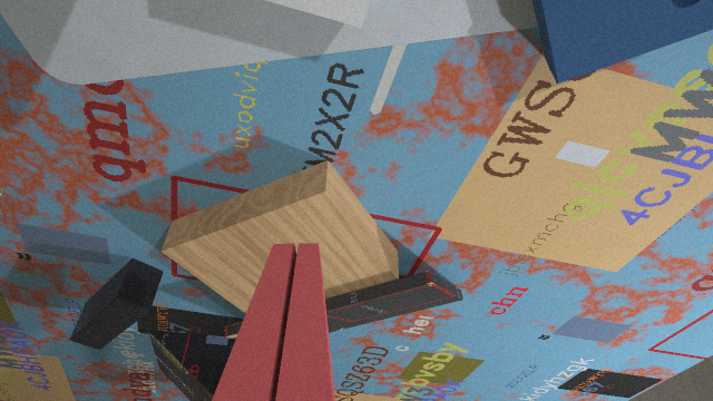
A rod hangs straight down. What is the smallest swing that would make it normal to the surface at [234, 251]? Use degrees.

0

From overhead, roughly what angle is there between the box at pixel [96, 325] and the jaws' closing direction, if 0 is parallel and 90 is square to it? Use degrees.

45

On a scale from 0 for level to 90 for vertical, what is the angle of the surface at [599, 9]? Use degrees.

0

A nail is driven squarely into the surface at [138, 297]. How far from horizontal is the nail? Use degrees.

0

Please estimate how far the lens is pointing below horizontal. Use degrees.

43

